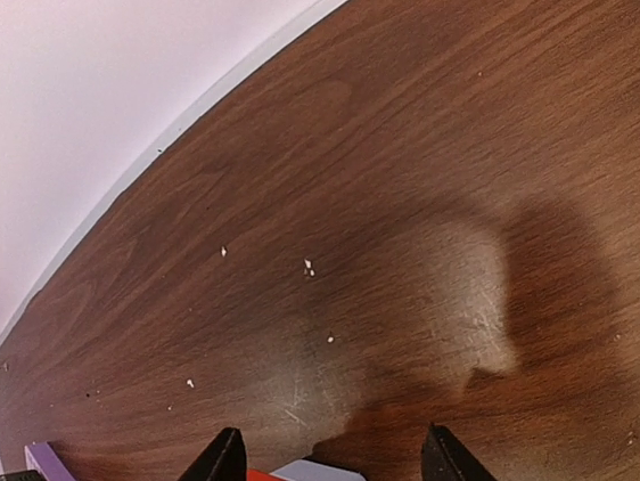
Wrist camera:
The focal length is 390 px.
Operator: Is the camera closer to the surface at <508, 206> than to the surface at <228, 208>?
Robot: Yes.
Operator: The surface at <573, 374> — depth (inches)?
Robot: 4.7 inches.
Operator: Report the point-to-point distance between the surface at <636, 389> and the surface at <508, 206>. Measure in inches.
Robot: 3.6 inches.
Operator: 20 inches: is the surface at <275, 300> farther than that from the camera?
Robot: No.
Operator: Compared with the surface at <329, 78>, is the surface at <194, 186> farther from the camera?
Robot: Yes.
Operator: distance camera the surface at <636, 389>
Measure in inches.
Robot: 4.1 inches.
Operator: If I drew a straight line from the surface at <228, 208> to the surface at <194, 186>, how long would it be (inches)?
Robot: 1.5 inches.
